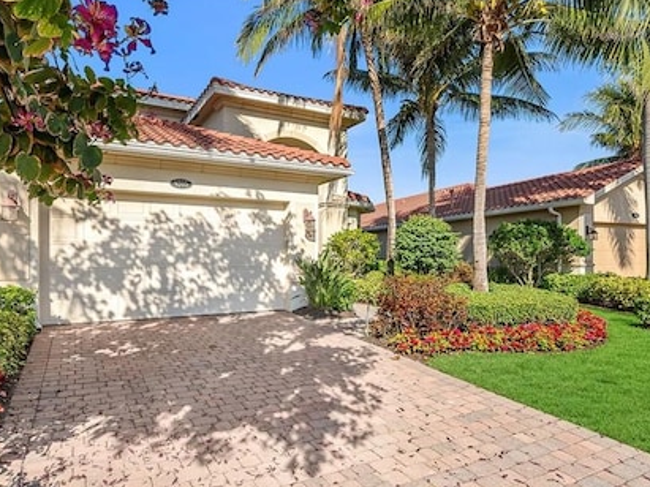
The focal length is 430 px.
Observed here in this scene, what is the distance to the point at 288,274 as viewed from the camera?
429 inches

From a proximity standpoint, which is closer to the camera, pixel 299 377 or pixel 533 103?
pixel 299 377

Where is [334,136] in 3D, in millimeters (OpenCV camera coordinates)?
(231, -3576, 14848)

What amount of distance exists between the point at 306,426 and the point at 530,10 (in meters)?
10.7

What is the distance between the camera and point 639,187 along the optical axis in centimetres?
1954

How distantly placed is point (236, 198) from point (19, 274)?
4.79 m

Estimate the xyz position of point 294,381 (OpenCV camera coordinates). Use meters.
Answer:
(-0.42, 1.87, 5.60)

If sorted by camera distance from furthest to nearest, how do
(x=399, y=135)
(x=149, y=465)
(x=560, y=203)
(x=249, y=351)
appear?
(x=399, y=135) > (x=560, y=203) > (x=249, y=351) > (x=149, y=465)

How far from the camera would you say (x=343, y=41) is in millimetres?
14672

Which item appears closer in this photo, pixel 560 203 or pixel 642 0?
pixel 642 0

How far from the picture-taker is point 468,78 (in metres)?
19.1

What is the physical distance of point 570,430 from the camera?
14.8ft

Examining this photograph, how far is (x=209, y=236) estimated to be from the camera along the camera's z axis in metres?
9.93

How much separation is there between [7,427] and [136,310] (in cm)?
542

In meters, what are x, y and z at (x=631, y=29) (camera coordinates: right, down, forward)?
(6.43, -4.51, 10.16)

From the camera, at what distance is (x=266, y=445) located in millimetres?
3857

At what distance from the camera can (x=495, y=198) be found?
21.8 meters

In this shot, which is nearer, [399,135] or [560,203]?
[560,203]

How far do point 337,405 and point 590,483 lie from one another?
93.6 inches

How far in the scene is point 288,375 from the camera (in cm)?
583

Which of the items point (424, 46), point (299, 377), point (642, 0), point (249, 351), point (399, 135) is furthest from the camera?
point (399, 135)

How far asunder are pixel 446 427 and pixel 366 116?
45.2ft

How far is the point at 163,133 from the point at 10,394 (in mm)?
6423
